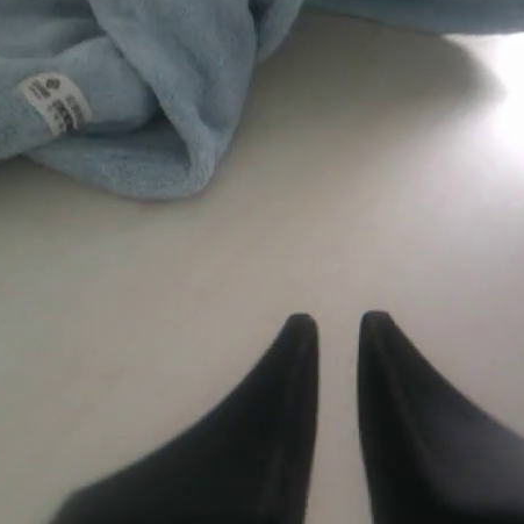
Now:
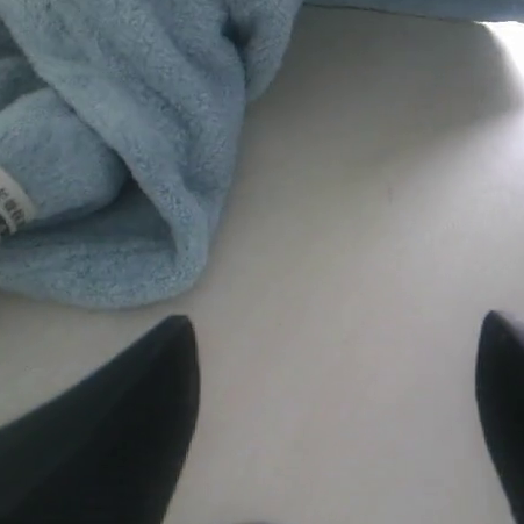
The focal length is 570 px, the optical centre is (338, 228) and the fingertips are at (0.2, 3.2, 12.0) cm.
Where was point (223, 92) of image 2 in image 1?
[238, 51]
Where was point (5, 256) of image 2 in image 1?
[67, 146]
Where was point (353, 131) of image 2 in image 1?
[343, 108]
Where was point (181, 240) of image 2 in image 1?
[193, 154]
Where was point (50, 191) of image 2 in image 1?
[103, 104]
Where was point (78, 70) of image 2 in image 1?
[128, 24]
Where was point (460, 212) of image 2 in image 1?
[425, 179]
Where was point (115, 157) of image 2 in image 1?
[150, 91]
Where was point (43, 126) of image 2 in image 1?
[101, 60]
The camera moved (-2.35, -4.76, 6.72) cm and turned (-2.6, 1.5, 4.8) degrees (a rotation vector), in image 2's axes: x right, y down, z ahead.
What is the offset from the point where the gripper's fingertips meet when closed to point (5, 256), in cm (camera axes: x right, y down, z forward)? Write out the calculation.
In image 1: (67, 146)
Lens distortion: small
Without the rotation = (67, 146) rotated by (2.6, -1.5, -4.8) degrees = (39, 142)
Parallax in y = 142 - 256 = -114 px
Pixels from centre = 142 - 228 = -86 px
Depth = (focal length * move down - pixels from centre * move ahead) / parallax = (570 * (-4.76) - (-86) * 6.72) / (-114) = (-2713.2 - (-577.92)) / (-114) = -2135.28 / (-114) = 18.7 cm
Right of the camera = (x - centre x) * depth / focal length = (5 - 338) * 18.7 / 570 = -10.9 cm
Down from the camera = (y - centre y) * depth / focal length = (256 - 228) * 18.7 / 570 = 0.9 cm
From the fingertips = (right, down, depth) - fingertips = (-10.9, 0.9, 18.7) - (0.2, 3.2, 12.0) = (-11.1, -2.3, 6.7) cm
Between the fingers? no
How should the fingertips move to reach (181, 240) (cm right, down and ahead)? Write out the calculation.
In image 1: (193, 154)
Lens distortion: small
Without the rotation = (193, 154) rotated by (2.6, -1.5, -4.8) degrees = (169, 140)
Parallax in y = 140 - 240 = -100 px
Pixels from centre = 140 - 228 = -88 px
Depth = (focal length * move down - pixels from centre * move ahead) / parallax = (570 * (-4.76) - (-88) * 6.72) / (-100) = (-2713.2 - (-591.36)) / (-100) = -2121.84 / (-100) = 21.2 cm
Right of the camera = (x - centre x) * depth / focal length = (181 - 338) * 21.2 / 570 = -5.8 cm
Down from the camera = (y - centre y) * depth / focal length = (240 - 228) * 21.2 / 570 = 0.4 cm
From the fingertips = (right, down, depth) - fingertips = (-5.8, 0.4, 21.2) - (0.2, 3.2, 12.0) = (-6.0, -2.8, 9.2) cm
Between the fingers? no
